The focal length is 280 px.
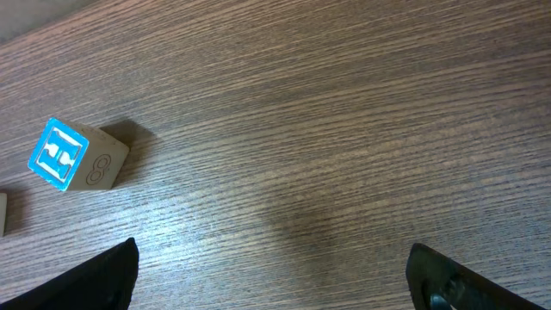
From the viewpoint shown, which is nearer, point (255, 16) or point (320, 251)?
point (320, 251)

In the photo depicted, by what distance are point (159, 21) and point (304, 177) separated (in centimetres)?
13.3

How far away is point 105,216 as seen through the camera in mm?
168

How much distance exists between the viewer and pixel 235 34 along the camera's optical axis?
0.537ft

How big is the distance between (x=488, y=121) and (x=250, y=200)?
12.5 centimetres

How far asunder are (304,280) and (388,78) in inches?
4.43

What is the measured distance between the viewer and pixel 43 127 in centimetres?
18.4

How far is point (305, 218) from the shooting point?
14.5cm

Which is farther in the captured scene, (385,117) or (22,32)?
(22,32)

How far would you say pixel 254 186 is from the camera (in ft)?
0.50

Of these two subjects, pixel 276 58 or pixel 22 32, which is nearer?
pixel 276 58

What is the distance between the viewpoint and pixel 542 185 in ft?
0.41

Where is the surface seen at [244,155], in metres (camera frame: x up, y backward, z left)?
(-0.001, -0.155, 0.016)

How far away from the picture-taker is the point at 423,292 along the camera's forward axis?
8.5cm

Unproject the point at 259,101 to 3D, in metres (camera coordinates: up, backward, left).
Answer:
(0.030, -0.157, 0.007)

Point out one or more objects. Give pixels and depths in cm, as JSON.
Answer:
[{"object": "blue-faced cube", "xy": [76, 155], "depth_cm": 14.1}]

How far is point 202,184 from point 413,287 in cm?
11.2

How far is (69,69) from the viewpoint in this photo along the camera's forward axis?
0.605 feet
